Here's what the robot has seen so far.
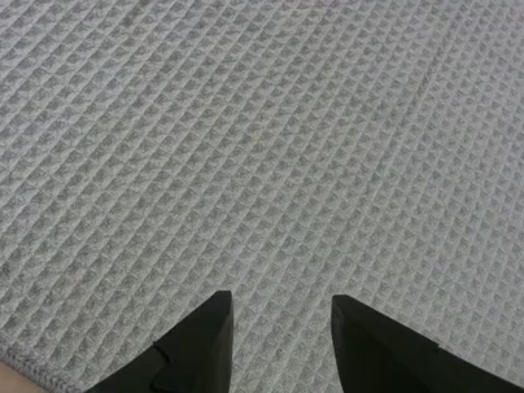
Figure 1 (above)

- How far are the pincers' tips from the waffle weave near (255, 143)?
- 3.9 inches
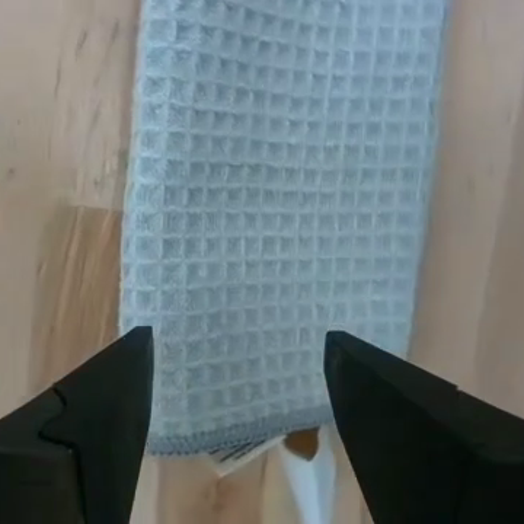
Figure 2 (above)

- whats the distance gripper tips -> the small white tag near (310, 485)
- 4.0 inches
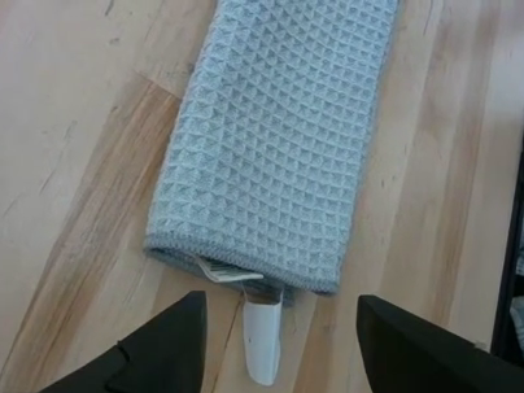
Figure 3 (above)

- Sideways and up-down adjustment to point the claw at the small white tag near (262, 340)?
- 0.1 inches to the left, then 2.0 inches down
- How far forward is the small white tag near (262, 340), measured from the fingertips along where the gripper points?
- 2.5 inches
